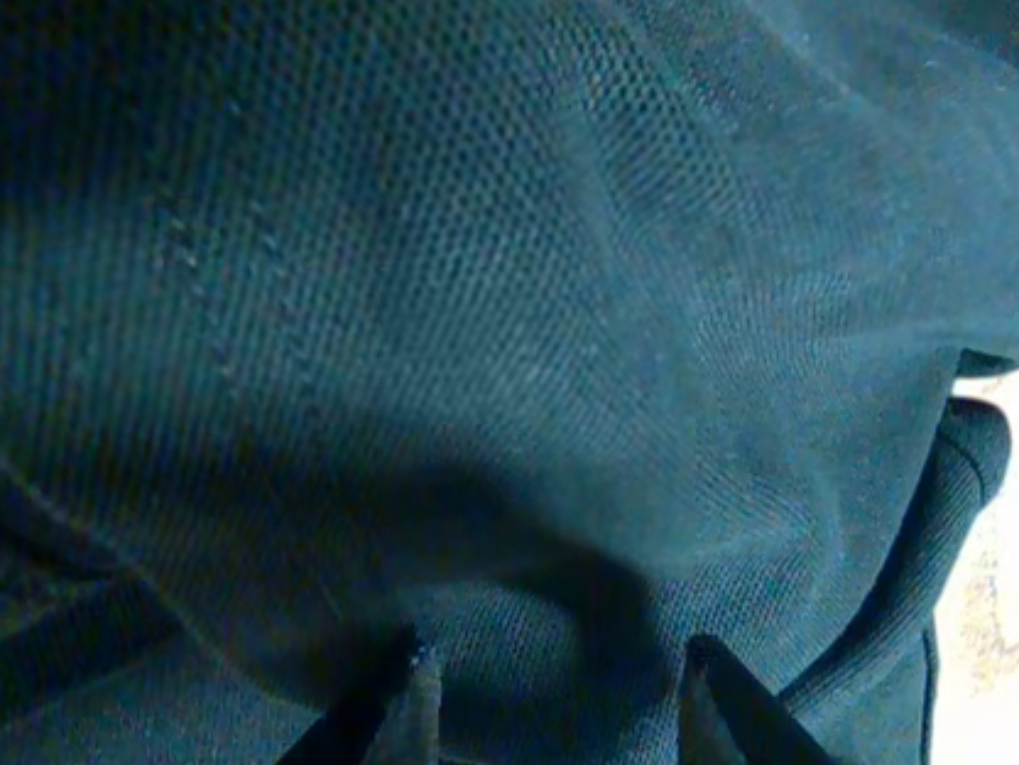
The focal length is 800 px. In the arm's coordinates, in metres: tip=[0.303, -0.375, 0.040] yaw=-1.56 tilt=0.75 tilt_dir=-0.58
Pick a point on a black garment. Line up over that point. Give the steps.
Black garment: pixel (358, 293)
Where the gripper would land: (498, 661)
Gap right in the picture ≈ -0.027 m
Gap up in the picture ≈ 0.040 m
Picture right, in the arm's axes = (cos(yaw), sin(yaw)) = (cos(-1.56), sin(-1.56)) = (0.011, -1.000)
Picture up, in the arm's axes = (-sin(yaw), cos(yaw)) = (1.000, 0.011)
Move = gap right · picture right + gap up · picture up = -0.027 · (0.011, -1.000) + 0.040 · (1.000, 0.011) = (0.040, 0.027) m
Target = tip + move = (0.303, -0.375) + (0.040, 0.027) = (0.343, -0.348) m
Distance to move = √(0.040² + 0.027²) = 0.048 m
Lined up before moving (within 0.02 m)? 0.048 ≥ 0.02, so no
